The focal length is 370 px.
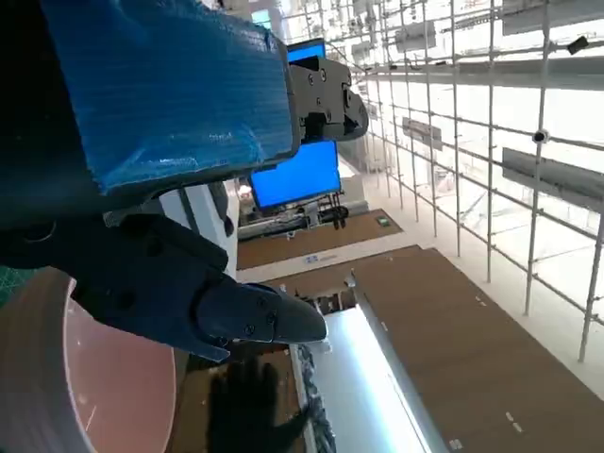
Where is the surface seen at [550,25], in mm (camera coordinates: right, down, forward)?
(1699, -1387, 2494)

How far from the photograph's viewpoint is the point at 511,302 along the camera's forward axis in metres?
3.250

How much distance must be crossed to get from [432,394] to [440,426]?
0.745 ft

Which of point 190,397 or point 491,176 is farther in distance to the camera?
point 491,176

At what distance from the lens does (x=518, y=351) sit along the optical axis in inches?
105.31

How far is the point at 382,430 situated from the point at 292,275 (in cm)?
186.7

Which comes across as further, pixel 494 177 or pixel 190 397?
pixel 494 177

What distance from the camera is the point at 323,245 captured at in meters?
4.433

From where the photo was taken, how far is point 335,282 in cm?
389.0

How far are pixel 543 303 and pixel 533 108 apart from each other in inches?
64.62

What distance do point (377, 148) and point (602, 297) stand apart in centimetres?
331.7

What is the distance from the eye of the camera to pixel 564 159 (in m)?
2.817

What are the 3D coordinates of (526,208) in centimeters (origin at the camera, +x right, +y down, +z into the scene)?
(201.1, -18.6, 328.0)

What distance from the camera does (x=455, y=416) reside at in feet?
7.698

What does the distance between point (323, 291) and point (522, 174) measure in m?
2.132

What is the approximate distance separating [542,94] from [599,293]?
5.073 feet

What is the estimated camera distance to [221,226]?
131.4cm

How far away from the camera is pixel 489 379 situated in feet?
8.279

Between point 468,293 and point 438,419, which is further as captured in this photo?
point 468,293

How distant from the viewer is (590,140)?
101.09 inches

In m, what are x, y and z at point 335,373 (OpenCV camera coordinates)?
(0.283, 1.181, 3.021)
